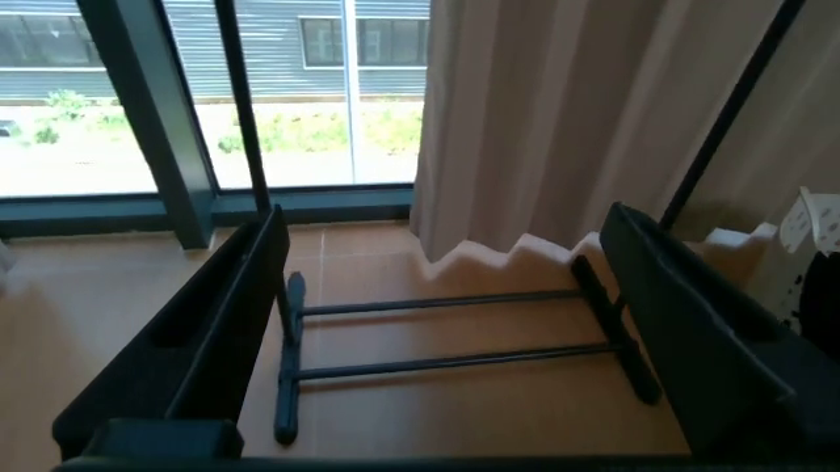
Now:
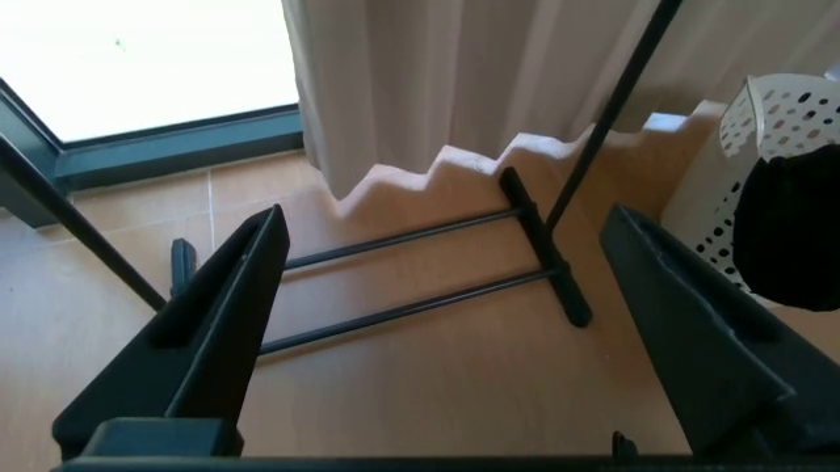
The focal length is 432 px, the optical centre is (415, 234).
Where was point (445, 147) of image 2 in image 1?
[525, 235]
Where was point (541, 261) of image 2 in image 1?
[608, 337]
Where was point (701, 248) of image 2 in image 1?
hidden
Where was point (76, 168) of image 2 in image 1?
[224, 209]
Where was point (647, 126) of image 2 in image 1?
[711, 238]
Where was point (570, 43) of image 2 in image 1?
[641, 156]
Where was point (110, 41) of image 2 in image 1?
[284, 119]
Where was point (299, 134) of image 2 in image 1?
[406, 206]
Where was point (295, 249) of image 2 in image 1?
[388, 297]
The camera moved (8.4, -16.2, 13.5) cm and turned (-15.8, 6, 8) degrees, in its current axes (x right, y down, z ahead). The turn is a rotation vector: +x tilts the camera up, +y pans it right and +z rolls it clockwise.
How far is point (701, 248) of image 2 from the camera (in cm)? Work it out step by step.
Match in image 1: hidden, so can't triangulate
Depth by eye: about 87.2 cm
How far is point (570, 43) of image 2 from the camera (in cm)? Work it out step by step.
Match in image 1: (641, 156)
Lens distortion: small
With the camera's turn undone = (641, 156) rotated by (15.8, -6, -8) degrees = (584, 0)
Parallax in y = 0 - 43 = -43 px
Pixels from centre = 0 - 234 = -234 px
Depth = (focal length * move down - pixels from centre * move ahead) / parallax = (432 * (-16.2) - (-234) * 13.5) / (-43) = (-6998.4 - (-3159)) / (-43) = -3839.4 / (-43) = 89.3 cm
